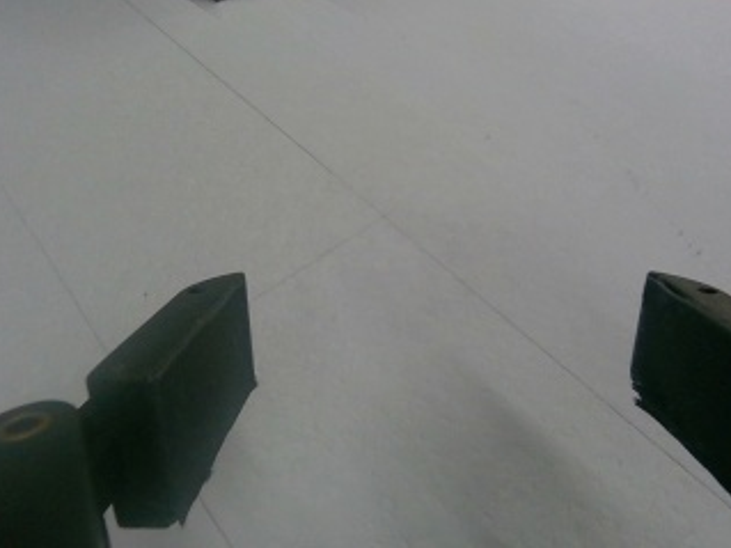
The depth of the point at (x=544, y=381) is 13.9 cm.
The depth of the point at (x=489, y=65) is 23.2 cm.
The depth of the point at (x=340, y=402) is 13.6 cm.
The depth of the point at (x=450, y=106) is 21.3 cm.
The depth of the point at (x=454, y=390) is 13.8 cm.
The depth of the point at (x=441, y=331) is 14.9 cm.
